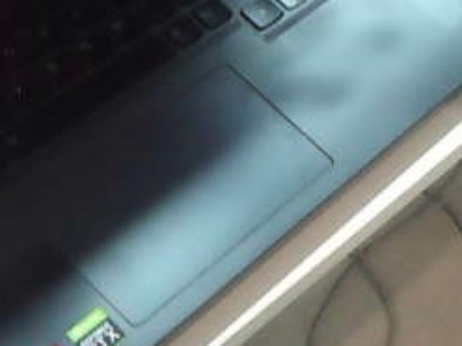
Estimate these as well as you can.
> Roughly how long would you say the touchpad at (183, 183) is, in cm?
About 12 cm
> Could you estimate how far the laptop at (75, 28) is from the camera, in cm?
About 41 cm
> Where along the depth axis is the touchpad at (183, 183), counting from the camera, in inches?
About 15 in
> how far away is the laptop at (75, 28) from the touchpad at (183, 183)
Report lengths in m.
About 0.10 m
